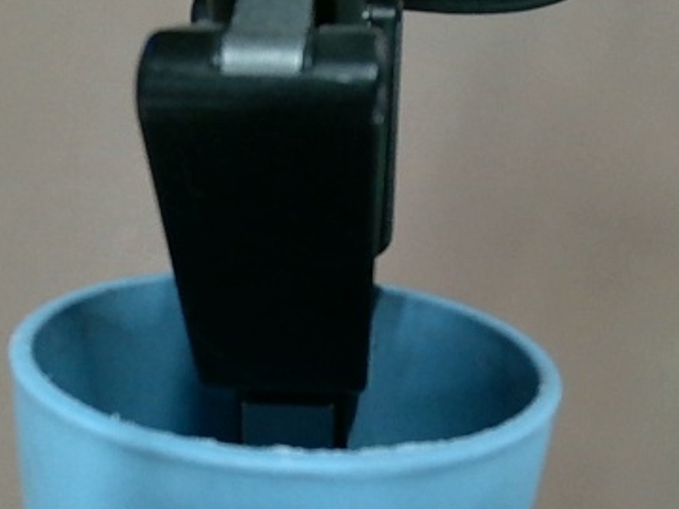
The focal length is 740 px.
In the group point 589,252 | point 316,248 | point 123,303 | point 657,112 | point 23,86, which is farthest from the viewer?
point 657,112

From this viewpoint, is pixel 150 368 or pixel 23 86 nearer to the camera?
pixel 150 368

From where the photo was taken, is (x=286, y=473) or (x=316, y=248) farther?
(x=316, y=248)

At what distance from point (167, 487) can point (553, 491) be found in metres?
0.58

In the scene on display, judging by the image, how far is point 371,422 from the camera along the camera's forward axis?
139 mm

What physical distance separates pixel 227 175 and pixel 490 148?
2.077 feet

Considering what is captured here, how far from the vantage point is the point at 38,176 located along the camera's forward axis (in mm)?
598

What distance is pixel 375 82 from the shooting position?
81 mm

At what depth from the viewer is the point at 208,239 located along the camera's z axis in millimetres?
94

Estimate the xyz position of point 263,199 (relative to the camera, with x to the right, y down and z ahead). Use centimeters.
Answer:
(-0.9, -0.6, 8.9)

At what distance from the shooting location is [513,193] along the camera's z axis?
2.237 ft

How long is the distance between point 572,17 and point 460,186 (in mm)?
239

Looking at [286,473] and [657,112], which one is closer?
[286,473]

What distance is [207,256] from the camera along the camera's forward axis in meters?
0.10

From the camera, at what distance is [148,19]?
67.1cm

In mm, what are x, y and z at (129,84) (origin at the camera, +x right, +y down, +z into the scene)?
(-182, -147, 645)

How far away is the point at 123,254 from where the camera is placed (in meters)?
0.59

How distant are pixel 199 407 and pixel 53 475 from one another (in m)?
0.05

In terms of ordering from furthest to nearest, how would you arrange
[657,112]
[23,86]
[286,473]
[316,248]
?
1. [657,112]
2. [23,86]
3. [316,248]
4. [286,473]

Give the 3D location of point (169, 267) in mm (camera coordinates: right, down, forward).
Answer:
(-139, 11, 595)

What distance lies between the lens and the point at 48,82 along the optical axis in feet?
2.07

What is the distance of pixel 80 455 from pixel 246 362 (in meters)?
0.04

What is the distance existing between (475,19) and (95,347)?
694mm
